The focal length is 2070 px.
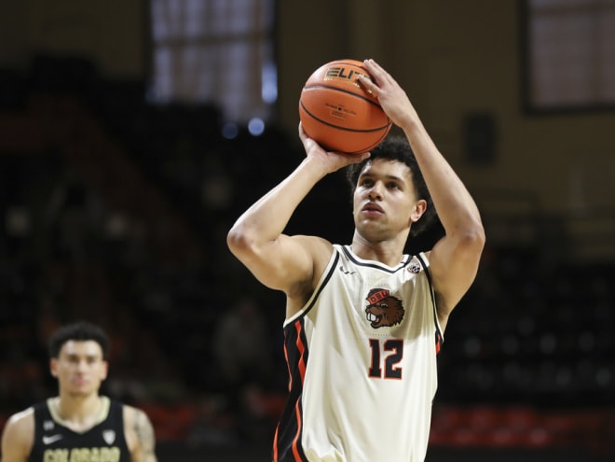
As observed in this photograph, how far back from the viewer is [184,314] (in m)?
22.5

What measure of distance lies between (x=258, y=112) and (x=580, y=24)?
5032mm

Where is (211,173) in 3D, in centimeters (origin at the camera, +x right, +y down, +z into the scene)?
(-116, -69, 2487)

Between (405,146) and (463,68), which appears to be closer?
(405,146)

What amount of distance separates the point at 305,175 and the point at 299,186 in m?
0.07

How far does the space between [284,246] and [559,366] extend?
1451 centimetres

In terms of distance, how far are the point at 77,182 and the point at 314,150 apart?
63.0 feet

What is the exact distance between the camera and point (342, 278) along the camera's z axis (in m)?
6.43

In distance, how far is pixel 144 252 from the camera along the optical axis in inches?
953

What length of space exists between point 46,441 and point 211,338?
493 inches

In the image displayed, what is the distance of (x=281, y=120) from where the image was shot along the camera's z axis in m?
28.1

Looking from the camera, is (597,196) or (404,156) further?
(597,196)

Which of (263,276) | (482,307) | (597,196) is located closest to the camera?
(263,276)

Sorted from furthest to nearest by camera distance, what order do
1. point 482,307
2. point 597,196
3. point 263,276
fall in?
point 597,196
point 482,307
point 263,276

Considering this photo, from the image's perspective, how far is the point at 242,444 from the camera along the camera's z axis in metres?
16.2

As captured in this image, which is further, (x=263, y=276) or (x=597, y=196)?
(x=597, y=196)

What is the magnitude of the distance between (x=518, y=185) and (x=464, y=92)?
1.43m

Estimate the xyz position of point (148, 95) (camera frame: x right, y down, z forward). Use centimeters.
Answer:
(-218, -185, 2839)

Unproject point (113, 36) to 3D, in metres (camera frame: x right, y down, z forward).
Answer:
(-2.79, -2.78, 29.75)

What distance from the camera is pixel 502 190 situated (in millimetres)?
26094

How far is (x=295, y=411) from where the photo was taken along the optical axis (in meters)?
6.25

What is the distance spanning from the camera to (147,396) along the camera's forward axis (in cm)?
2016

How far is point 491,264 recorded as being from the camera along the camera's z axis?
23594mm
